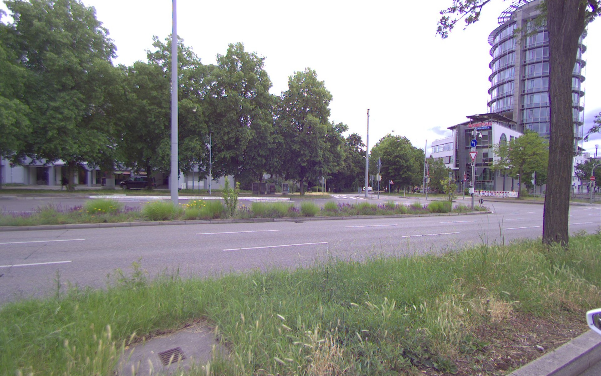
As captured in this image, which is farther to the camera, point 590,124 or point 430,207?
point 430,207

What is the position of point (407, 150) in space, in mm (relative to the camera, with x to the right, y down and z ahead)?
(23486, -8474, 69138)

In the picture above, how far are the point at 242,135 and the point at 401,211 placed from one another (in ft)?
58.0

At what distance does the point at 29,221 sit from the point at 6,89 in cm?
1556

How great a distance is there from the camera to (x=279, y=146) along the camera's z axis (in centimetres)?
3343

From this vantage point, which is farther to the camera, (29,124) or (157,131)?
(157,131)

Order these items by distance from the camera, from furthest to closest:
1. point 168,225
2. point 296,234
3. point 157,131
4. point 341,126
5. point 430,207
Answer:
point 341,126 > point 157,131 > point 430,207 > point 168,225 > point 296,234

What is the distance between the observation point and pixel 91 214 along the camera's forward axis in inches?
460

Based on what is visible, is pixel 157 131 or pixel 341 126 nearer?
pixel 157 131

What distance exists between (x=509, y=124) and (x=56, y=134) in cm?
9062

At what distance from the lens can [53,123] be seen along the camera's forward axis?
22.6 meters

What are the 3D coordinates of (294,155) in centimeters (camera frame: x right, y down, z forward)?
(-100, -378, 3488)

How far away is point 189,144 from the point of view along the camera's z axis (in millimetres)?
28915

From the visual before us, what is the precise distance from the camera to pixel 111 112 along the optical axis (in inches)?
1086

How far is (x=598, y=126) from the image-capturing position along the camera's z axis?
41.1ft

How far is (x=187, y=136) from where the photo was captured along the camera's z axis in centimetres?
2979

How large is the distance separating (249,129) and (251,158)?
325 cm

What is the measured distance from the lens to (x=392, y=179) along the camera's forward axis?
6326 cm

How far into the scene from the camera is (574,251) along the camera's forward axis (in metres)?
5.35

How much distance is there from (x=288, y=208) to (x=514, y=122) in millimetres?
83964

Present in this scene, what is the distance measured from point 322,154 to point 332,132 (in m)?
2.98

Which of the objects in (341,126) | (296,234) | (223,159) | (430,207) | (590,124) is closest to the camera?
(296,234)

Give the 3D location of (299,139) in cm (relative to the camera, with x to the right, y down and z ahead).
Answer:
(-35, -577, 3632)
